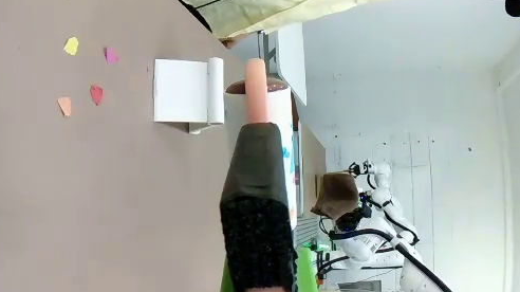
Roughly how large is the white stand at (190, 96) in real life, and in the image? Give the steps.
Actual span: about 10.9 cm
Opposite edges: (154, 96), (223, 96)
Span in the image = 223 - 154 = 69 px
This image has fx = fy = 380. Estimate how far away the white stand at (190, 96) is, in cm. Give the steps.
Depth = focal length * actual span / span in the image = 380 * 10.9 / 69 = 60.0 cm
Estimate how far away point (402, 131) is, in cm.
382.2
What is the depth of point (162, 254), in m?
0.576
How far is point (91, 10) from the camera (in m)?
0.423
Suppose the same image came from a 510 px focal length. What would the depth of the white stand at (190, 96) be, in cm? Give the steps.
Depth = focal length * actual span / span in the image = 510 * 10.9 / 69 = 80.6 cm
